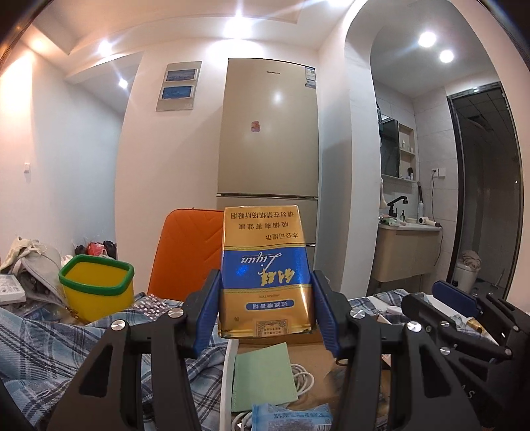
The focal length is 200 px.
> Looking from the green paper near (262, 373) in the image, is the gold-and-blue packet up or down?
up
> Imagine the robot picked up the green paper near (262, 373) and placed it at the gold-and-blue packet. Would it have moved the object closer to the camera or farther from the camera?
closer
> Would the gold-and-blue packet be too wide to fit between fingers spread 9 centimeters apart? Write 1 for yes and 0 for no.
0
